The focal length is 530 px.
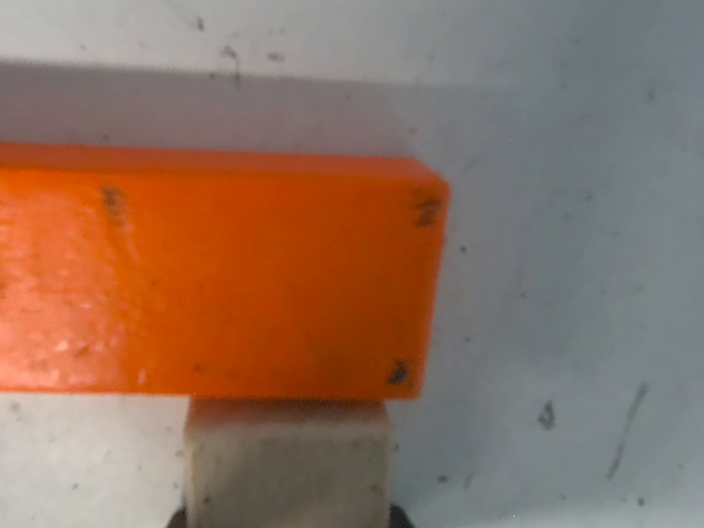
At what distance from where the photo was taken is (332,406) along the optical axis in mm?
76

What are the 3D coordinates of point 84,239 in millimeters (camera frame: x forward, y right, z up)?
(60, -32, 3)

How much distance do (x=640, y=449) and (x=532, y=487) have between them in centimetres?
1.9

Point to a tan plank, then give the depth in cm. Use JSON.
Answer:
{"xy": [289, 476], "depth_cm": 7.4}

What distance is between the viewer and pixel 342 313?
0.07 metres

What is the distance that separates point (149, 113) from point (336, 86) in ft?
0.08

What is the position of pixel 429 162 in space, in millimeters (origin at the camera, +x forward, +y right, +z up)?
(77, 10, 14)

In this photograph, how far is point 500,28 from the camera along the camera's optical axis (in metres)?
0.07

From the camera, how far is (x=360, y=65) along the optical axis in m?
0.07

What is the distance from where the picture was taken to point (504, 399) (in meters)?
0.09

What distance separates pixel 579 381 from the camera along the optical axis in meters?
0.10

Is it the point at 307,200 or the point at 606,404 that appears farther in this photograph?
the point at 606,404

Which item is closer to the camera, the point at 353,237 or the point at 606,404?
the point at 353,237

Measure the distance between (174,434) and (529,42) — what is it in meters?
0.08

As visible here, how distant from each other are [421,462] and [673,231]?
0.169 ft

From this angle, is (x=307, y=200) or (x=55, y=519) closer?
(x=307, y=200)

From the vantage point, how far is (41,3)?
0.199 feet

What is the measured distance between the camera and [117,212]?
2.33 inches
